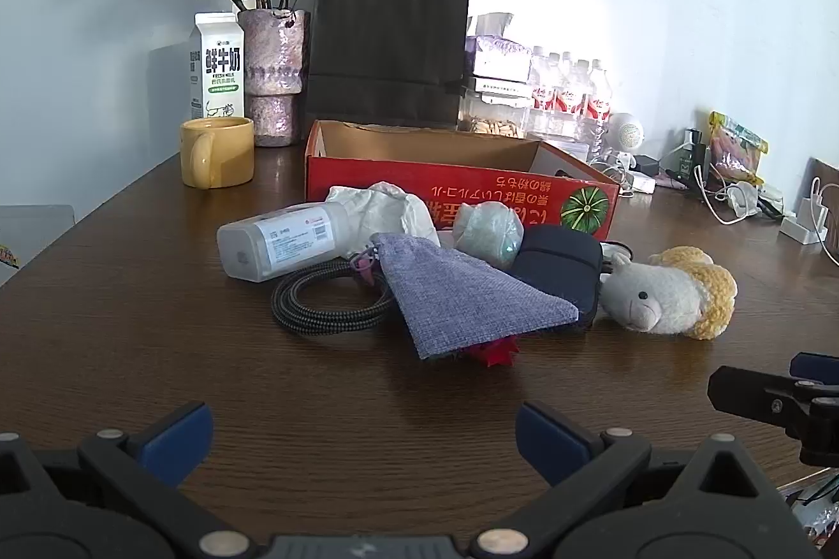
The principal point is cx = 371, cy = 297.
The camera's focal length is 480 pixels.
What is the 3D position of the white bottle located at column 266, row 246 relative to the camera, given as x, y, z in meters with axes x right, y up, z backward?

-0.066, 0.028, -0.316

x, y, z in meters of the yellow mug relative to the camera (x right, y up, z backward)?

-0.175, 0.166, -0.532

